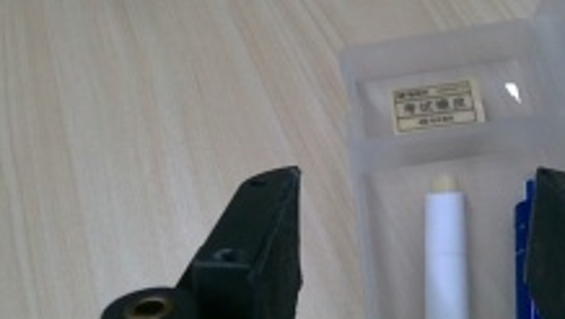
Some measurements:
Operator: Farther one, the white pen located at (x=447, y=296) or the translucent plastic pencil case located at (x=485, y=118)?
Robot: The translucent plastic pencil case
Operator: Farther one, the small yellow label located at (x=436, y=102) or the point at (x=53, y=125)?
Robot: The point at (x=53, y=125)
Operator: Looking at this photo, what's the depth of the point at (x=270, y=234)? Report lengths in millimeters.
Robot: 80 mm
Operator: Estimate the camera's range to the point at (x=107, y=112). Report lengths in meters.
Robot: 0.247 m
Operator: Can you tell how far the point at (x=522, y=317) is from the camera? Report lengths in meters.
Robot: 0.157 m
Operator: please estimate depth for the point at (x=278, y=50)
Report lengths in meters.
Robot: 0.243 m
